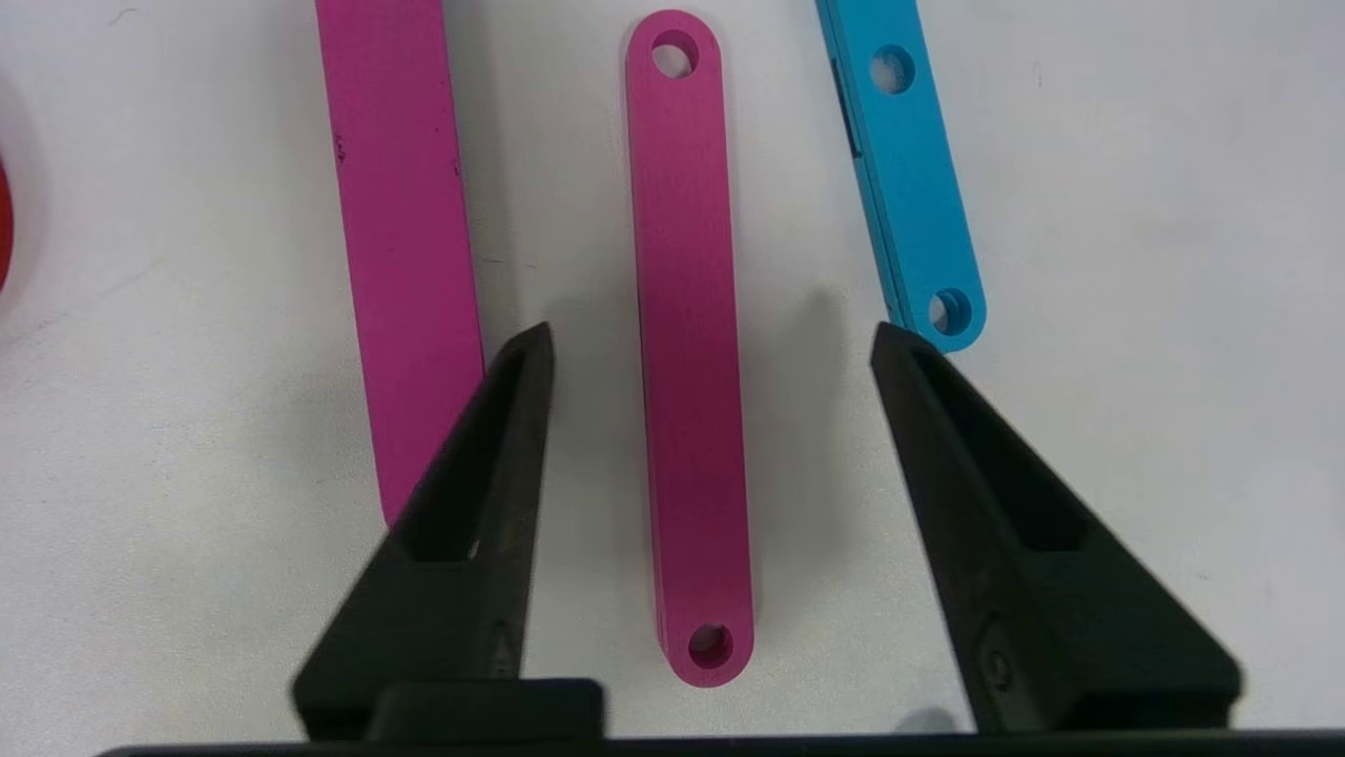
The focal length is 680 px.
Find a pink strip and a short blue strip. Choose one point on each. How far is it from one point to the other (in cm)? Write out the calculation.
Pink strip: at (688, 347), depth: about 12.9 cm
Short blue strip: at (909, 179), depth: about 13.9 cm
Gap across the image: about 5.8 cm
Depth gap = 13.9 - 12.9 = 1.0 cm
Distance = sqrt(gap across the image^2 + depth gap^2) = sqrt(5.8^2 + 1.0^2) = 5.9 cm
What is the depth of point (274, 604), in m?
0.12
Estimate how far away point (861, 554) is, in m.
0.14
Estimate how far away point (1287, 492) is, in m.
0.17
